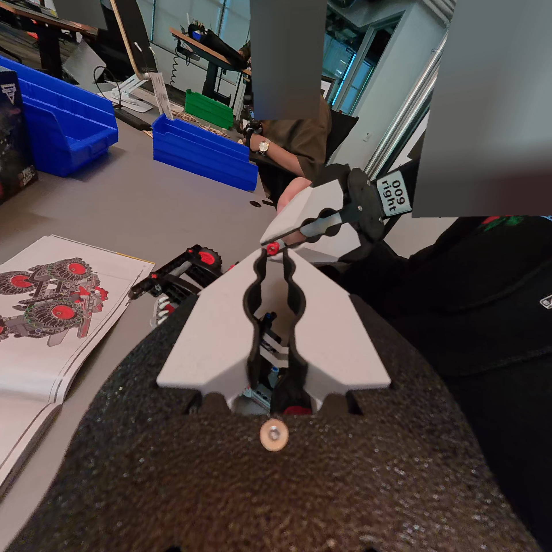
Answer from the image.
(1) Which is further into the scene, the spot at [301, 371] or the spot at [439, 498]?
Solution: The spot at [301, 371].
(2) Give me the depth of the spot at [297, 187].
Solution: 225 millimetres.
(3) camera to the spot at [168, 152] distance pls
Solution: 607 millimetres.
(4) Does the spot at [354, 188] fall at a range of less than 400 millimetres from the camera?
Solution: Yes.
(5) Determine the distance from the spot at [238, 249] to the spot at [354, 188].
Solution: 271 millimetres.
